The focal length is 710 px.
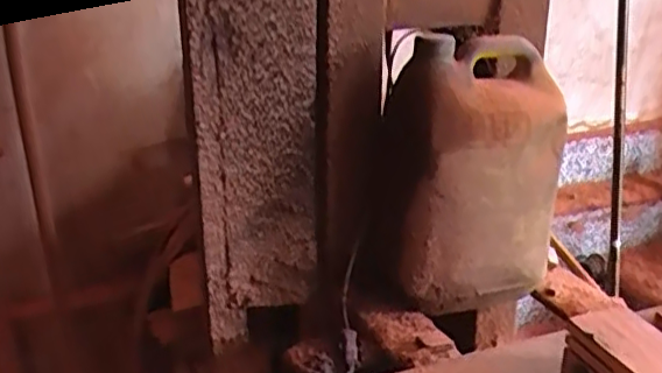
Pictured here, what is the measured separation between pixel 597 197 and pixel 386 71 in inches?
45.65

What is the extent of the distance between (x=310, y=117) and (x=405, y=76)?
0.365 ft

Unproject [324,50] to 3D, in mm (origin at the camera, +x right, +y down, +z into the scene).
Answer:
(-7, -142, 738)

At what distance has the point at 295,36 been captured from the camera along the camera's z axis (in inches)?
28.02

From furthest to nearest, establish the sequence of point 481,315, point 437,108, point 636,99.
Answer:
point 636,99 → point 481,315 → point 437,108

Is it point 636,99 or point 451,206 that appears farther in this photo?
point 636,99

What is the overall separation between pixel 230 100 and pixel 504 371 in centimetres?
36.4

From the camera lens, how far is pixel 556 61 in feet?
5.412

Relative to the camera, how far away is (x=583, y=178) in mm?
1782

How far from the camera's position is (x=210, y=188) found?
27.84 inches

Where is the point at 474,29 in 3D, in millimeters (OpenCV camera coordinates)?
(166, -181, 815)

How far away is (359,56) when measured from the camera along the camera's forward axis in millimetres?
776

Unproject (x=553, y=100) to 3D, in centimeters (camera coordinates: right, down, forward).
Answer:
(23.9, -9.2, 76.3)

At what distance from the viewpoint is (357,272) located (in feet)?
2.592

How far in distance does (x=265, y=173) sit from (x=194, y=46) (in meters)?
0.149

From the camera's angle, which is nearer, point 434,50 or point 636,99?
point 434,50

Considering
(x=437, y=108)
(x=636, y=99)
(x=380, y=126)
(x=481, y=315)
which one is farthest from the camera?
(x=636, y=99)

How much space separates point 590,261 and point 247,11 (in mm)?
1139

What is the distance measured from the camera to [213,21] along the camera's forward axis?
69.1 cm

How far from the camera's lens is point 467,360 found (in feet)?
1.989

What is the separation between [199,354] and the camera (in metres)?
1.415

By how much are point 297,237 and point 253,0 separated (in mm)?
255

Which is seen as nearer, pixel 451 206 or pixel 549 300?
pixel 451 206
